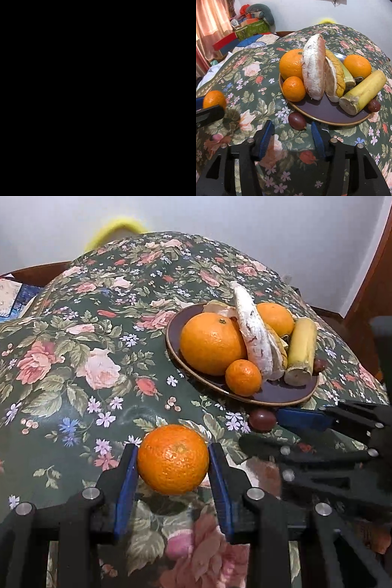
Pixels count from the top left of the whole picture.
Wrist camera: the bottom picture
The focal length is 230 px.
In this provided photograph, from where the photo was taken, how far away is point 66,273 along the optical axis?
1.495ft

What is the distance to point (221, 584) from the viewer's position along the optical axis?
0.102m

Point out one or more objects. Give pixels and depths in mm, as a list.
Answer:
- small orange mandarin (173,459): 101 mm
- floral cloth (54,382): 169 mm

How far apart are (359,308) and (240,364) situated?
7.605 feet

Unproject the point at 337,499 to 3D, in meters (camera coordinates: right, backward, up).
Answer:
(0.074, -0.092, -0.054)

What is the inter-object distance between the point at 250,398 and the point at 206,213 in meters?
1.424

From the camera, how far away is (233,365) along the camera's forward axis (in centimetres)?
19.9

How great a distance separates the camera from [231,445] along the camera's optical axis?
0.616 ft

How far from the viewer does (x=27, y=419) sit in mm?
142

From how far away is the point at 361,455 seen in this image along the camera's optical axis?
112 millimetres

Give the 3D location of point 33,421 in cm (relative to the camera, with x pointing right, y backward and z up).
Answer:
(-12.3, -14.4, -2.2)

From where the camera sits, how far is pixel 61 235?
0.965m

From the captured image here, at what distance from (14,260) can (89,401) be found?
155.8cm

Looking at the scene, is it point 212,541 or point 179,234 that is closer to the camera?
point 212,541

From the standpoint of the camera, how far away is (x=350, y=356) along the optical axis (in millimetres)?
374

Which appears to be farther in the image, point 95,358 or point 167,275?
point 167,275

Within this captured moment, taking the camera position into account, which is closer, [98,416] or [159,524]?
[159,524]

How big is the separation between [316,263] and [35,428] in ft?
6.903
